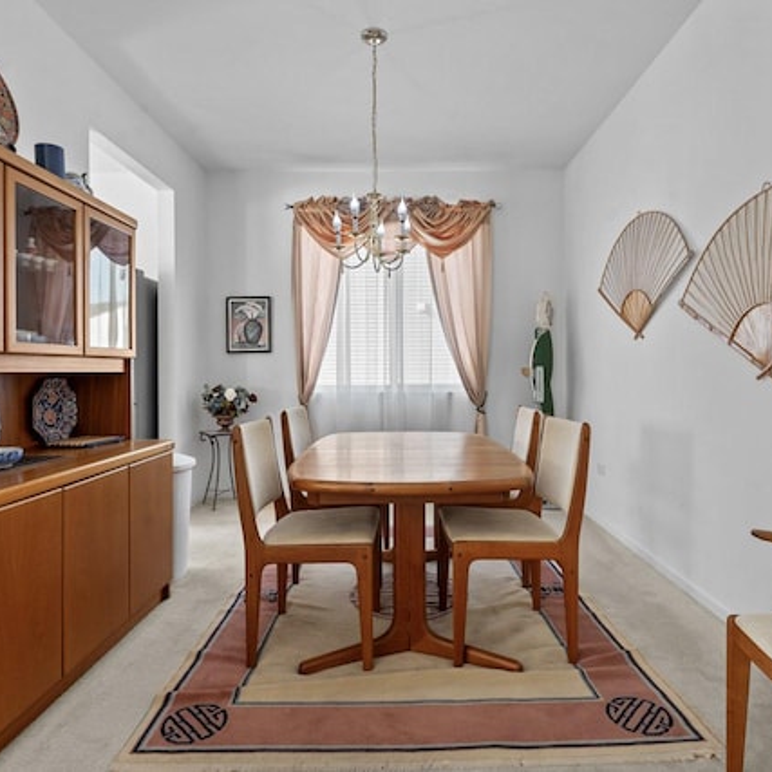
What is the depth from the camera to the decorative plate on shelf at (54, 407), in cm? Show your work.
Opposite edges: (54, 376), (54, 445)
True size across the view ~ 29.1 cm
Size in the image = 445 - 376 = 69 px
Focal length ~ 620 px
Distance = focal length * true size / size in the image = 620 * 29.1 / 69 = 261.5 cm
